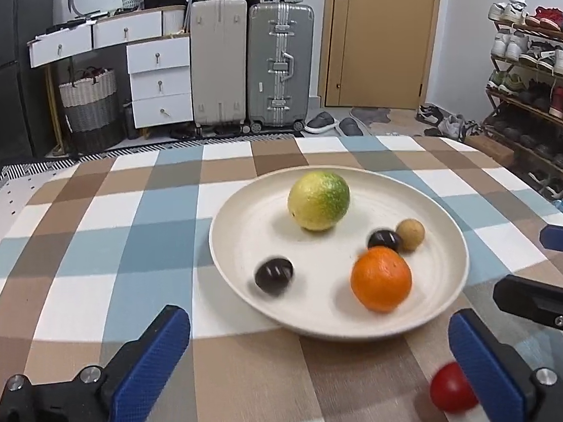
Q1. Determine the physical width of the orange at <382, 274>. [cm] Answer in a sentence.
A1. I'd estimate 3.8 cm.

Q2. In this picture, how far from the camera is the orange at <382, 274>? [cm] Answer in a sentence.
A2. I'd estimate 18.3 cm.

